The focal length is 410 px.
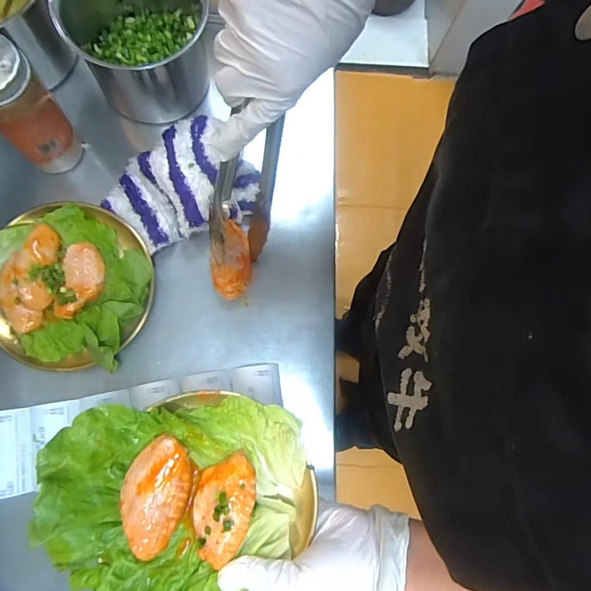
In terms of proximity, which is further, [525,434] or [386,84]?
[386,84]

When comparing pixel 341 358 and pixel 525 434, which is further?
pixel 341 358

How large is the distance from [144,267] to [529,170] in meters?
0.355

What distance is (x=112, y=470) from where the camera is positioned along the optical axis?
0.299m

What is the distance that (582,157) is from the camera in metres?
0.139

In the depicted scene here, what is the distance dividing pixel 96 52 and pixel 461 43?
52.68 inches

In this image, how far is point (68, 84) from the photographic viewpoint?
0.471 metres

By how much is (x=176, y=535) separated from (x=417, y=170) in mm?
1443

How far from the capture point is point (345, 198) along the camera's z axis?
4.482 feet

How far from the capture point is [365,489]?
106.8 cm

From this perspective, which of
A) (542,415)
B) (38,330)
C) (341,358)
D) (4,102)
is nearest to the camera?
(542,415)

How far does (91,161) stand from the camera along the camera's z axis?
482 millimetres

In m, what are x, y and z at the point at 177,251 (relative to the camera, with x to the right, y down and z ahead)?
(-0.124, -0.045, 0.437)

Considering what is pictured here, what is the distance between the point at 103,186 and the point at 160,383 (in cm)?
24.6

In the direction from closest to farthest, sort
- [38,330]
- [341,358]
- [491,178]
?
1. [491,178]
2. [38,330]
3. [341,358]

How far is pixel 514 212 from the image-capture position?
15.5 cm

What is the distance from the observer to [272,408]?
0.317m

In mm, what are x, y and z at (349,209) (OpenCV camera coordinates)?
(178, -277, 1363)

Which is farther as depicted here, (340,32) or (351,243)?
(351,243)

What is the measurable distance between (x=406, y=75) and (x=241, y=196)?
50.96 inches

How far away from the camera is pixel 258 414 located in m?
0.314

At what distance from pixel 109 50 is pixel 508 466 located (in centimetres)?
50.9

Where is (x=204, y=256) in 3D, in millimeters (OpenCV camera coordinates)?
(-96, -40, 439)
